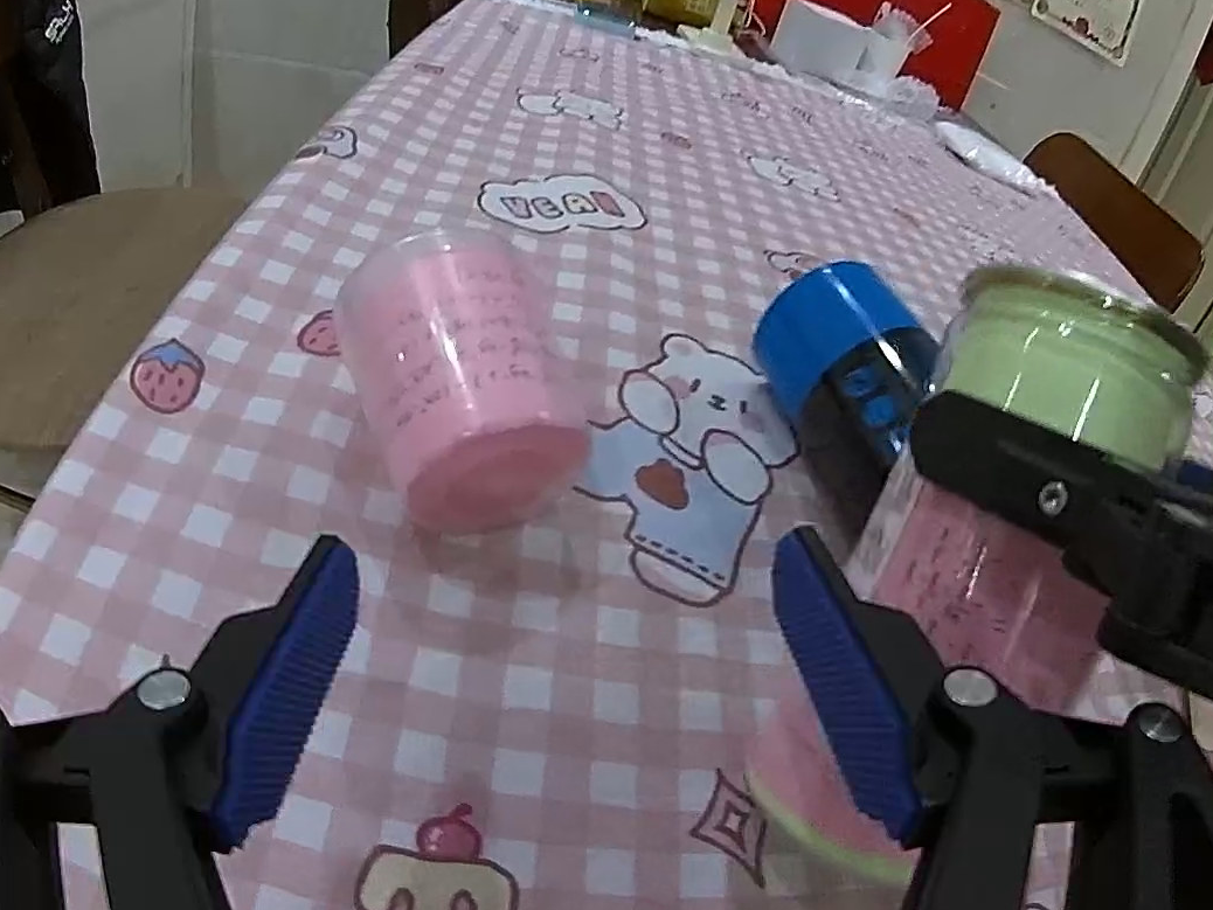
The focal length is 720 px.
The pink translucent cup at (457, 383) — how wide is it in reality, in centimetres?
My estimate is 5.4 cm.

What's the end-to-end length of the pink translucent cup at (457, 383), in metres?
That's around 0.088 m.

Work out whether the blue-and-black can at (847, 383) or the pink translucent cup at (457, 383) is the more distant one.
I think the blue-and-black can.

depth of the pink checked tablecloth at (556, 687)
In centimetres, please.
Close to 17.7 cm.

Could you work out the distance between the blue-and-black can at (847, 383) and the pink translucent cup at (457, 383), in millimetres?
141 mm

